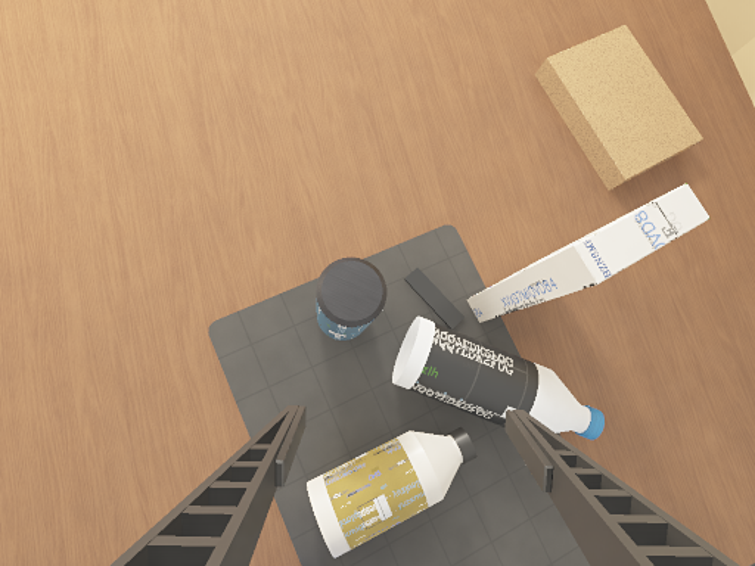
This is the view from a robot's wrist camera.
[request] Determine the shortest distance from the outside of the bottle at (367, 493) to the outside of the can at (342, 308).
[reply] 0.101 metres
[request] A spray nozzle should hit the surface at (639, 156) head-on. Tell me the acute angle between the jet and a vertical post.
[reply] 0°
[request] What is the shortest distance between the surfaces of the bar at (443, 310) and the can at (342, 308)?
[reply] 0.050 metres
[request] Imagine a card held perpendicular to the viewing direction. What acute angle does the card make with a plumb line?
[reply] 76°
